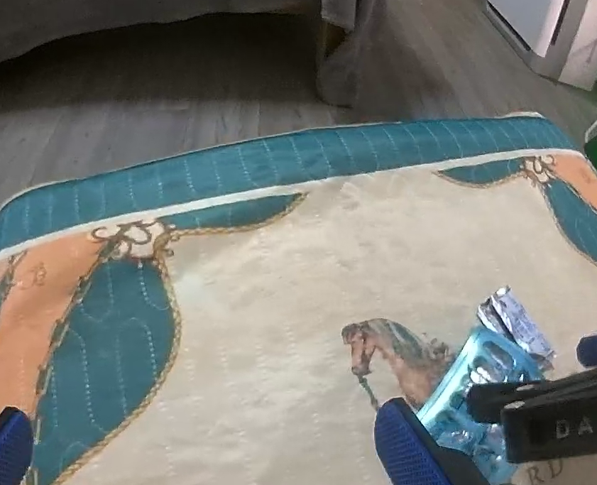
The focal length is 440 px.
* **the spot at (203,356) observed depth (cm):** 22
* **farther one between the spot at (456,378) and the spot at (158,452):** spot at (456,378)
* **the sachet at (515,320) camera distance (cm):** 25
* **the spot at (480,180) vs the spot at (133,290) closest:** spot at (133,290)
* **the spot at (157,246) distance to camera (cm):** 25
